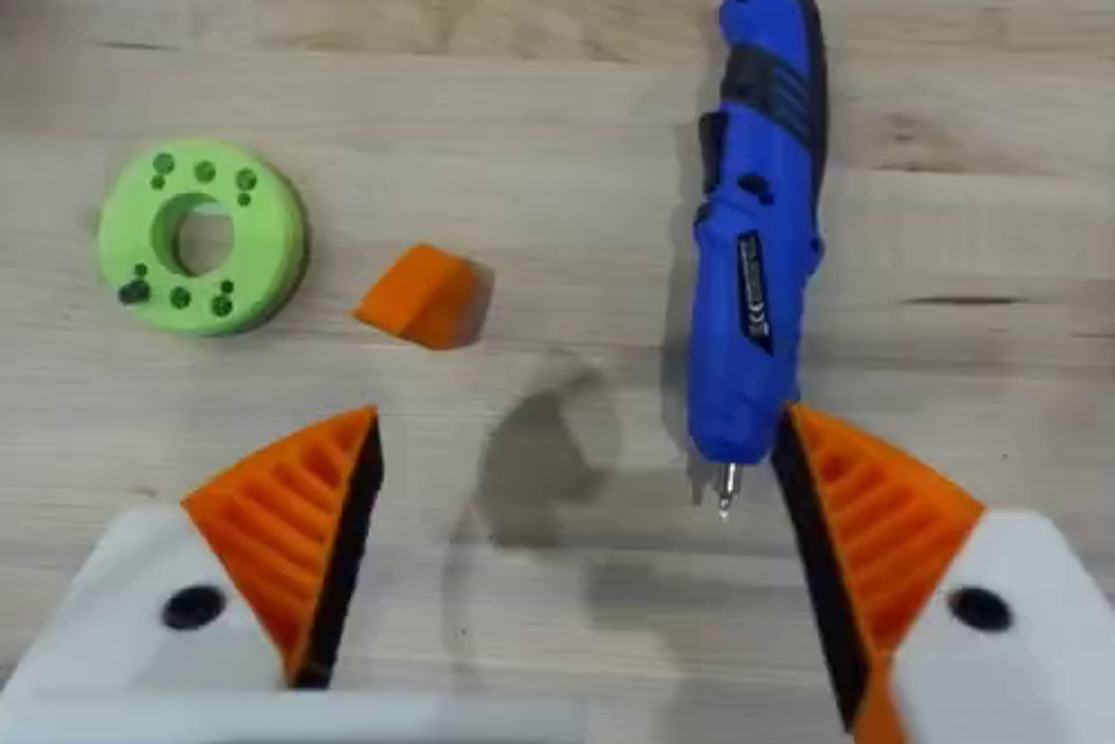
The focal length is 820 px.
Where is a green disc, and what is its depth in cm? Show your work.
Position in the image: (189, 174)
Endpoints: (99, 226), (302, 249)
Span in the image = √((302 - 99)² + (249 - 226)²) = 204 px
Real span ≈ 9.2 cm
Distance = focal length × real span / span in the image = 820 × 9.2 / 204 = 37.0 cm
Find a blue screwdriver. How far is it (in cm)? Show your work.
Position in the image: (765, 131)
Endpoints: (700, 253), (819, 258)
Span in the image = √((819 - 700)² + (258 - 253)²) = 119 px
Real span ≈ 5.0 cm
Distance = focal length × real span / span in the image = 820 × 5.0 / 119 = 34.5 cm
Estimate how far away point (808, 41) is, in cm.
34.5
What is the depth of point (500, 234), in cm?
38.3
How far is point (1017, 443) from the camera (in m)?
0.372
